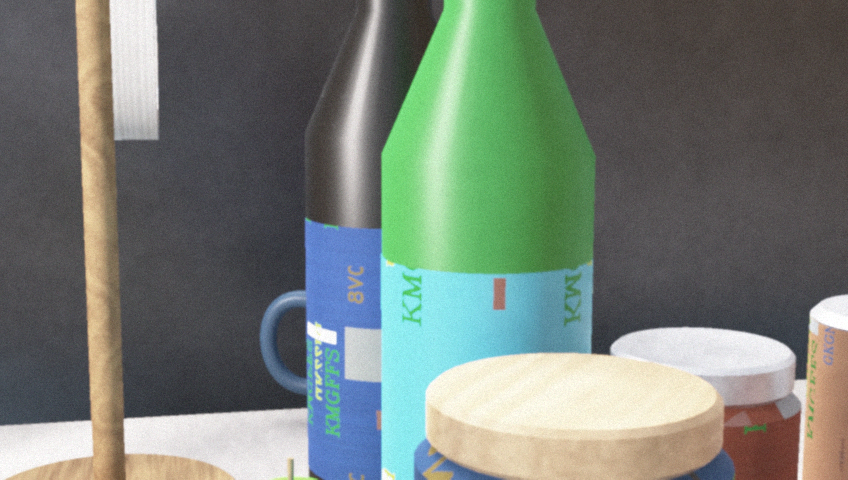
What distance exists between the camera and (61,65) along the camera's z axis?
0.88m

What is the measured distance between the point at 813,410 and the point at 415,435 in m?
0.21

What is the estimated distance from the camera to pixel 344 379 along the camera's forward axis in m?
0.56

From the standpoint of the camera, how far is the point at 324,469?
22.58 inches

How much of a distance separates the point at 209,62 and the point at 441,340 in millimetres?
489

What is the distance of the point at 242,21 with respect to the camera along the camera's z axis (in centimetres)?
89.7

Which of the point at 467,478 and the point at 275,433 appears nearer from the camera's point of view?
the point at 467,478

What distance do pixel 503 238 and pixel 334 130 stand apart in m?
0.13

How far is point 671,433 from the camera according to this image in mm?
337

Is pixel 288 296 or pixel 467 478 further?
pixel 288 296

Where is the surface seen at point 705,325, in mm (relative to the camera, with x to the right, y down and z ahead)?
(210, 64, 1004)

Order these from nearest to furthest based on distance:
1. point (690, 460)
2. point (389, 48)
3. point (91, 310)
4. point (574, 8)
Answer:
point (690, 460) → point (389, 48) → point (91, 310) → point (574, 8)

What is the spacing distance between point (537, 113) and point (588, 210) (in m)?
0.04

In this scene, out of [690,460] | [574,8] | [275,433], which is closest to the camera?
[690,460]

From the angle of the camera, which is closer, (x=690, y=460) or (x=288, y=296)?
(x=690, y=460)

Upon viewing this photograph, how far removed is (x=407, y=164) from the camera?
1.494 feet

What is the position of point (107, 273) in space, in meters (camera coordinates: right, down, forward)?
(-0.143, 0.015, 0.607)

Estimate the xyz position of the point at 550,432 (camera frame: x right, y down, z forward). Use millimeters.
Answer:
(31, 48, 333)

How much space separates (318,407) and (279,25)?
15.62 inches

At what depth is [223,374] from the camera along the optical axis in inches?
36.69

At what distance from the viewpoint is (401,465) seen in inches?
18.68

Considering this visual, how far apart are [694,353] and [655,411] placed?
163 mm

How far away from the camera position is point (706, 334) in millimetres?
537
